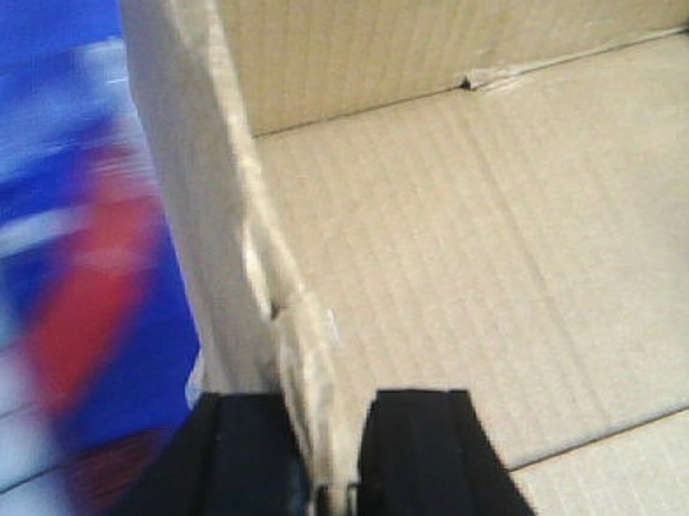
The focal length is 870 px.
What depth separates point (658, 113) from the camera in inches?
14.36

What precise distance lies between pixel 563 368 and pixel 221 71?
0.226 metres

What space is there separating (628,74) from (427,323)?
0.148 m

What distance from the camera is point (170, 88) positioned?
0.134 metres

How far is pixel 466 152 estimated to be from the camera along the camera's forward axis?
13.59 inches

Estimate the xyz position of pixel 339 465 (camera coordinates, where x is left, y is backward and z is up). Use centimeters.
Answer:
(0.1, -9.3, -2.2)

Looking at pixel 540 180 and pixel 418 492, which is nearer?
pixel 418 492

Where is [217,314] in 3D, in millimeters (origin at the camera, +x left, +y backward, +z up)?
(20, -138, -9)

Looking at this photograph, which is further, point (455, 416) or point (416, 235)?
point (416, 235)

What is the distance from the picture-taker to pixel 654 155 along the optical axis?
355mm

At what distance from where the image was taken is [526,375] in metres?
0.309

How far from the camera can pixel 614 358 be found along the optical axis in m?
0.317

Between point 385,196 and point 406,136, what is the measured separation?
0.029 metres

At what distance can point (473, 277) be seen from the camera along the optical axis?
0.322 m

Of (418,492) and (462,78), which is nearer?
(418,492)

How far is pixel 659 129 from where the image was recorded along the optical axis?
0.361 metres

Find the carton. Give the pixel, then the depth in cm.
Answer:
(568, 258), 33.0 cm

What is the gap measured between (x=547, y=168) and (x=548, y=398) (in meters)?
0.093
